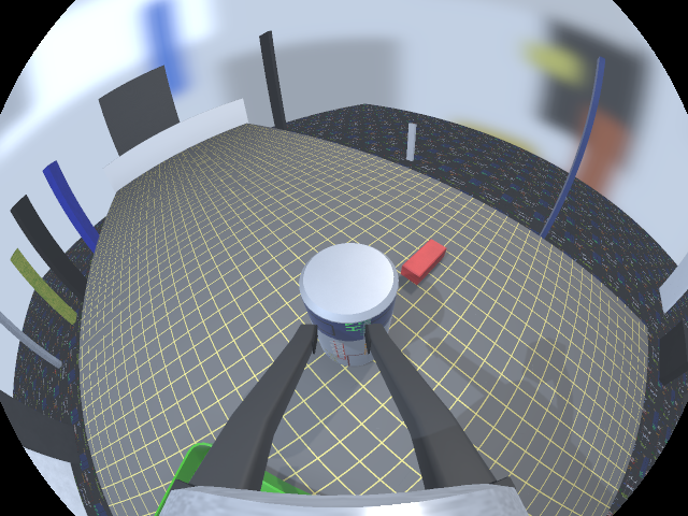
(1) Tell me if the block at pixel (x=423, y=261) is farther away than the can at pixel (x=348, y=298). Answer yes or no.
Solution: yes
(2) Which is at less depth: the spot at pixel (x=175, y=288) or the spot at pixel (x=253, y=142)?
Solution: the spot at pixel (x=175, y=288)
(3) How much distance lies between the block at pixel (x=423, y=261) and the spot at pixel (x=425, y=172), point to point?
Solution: 223.5 centimeters
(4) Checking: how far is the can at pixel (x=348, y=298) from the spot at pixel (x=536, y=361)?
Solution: 25.3 centimeters
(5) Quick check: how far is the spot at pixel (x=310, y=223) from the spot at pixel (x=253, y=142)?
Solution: 62.7 centimeters
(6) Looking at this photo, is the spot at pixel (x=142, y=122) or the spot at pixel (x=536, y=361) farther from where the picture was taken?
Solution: the spot at pixel (x=142, y=122)
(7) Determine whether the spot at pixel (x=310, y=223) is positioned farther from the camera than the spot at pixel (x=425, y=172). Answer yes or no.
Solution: no
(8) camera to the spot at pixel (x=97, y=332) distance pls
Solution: 24.0 centimeters
